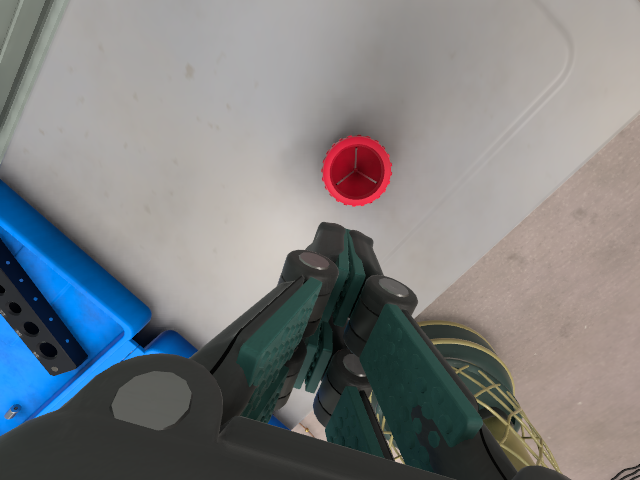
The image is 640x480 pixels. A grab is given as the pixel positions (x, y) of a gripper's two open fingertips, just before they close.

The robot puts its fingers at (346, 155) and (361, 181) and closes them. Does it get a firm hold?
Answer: No

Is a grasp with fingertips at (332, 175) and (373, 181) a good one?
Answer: No

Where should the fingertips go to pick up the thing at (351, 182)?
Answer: [[317, 191], [393, 141]]

